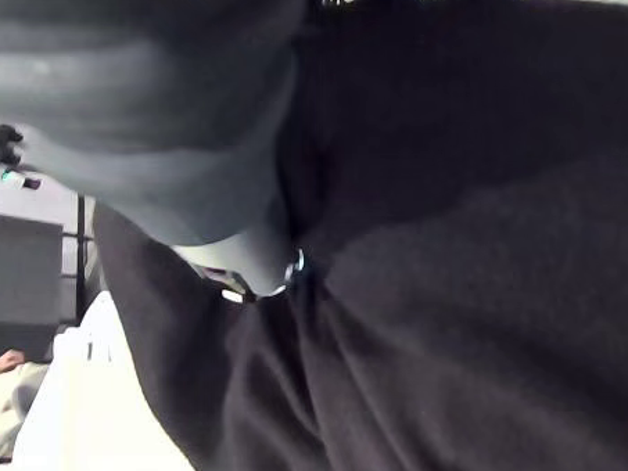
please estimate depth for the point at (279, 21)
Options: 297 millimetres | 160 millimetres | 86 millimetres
86 millimetres
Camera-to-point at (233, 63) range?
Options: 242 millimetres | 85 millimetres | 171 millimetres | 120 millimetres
85 millimetres
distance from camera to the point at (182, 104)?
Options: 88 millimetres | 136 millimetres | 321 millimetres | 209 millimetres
88 millimetres
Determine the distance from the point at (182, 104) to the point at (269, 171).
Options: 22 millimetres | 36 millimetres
22 millimetres
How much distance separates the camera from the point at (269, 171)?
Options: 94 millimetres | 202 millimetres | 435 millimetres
94 millimetres
